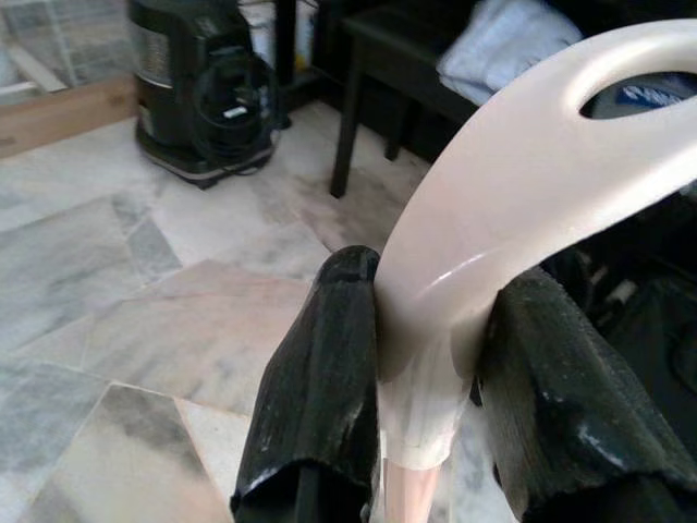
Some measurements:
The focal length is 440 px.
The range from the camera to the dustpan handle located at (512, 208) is 0.060 meters.
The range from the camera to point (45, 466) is 0.684 meters.
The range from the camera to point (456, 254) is 0.063 meters.
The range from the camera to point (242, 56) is 0.932 meters.
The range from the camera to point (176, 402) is 0.776 meters.
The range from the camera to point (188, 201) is 1.077 meters.
